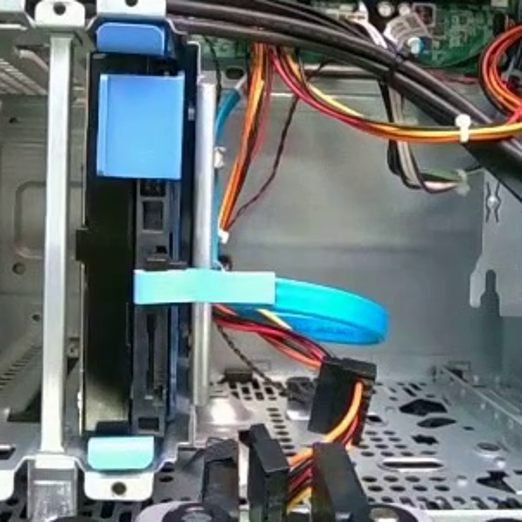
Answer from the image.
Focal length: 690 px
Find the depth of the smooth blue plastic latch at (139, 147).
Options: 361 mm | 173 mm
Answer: 173 mm
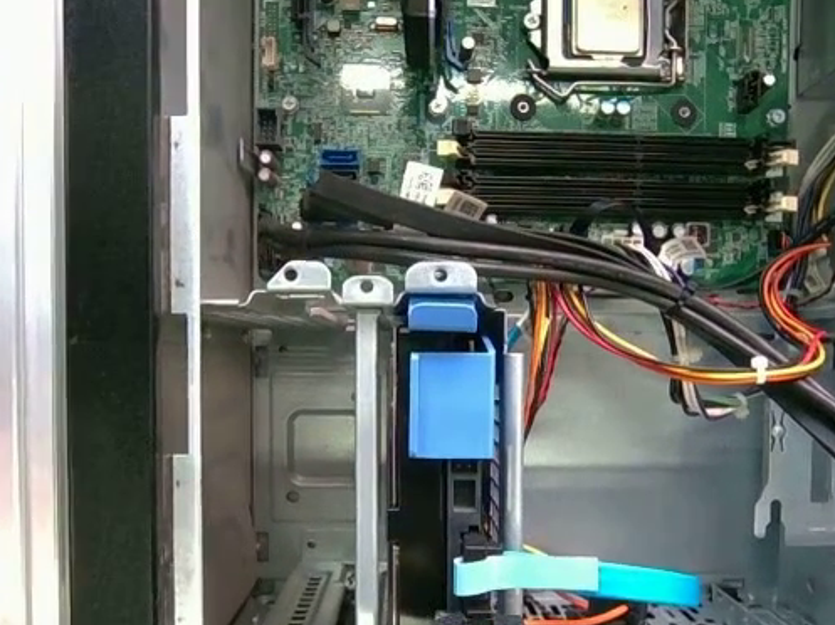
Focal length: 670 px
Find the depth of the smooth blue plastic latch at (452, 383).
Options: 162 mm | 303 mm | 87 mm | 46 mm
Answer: 162 mm
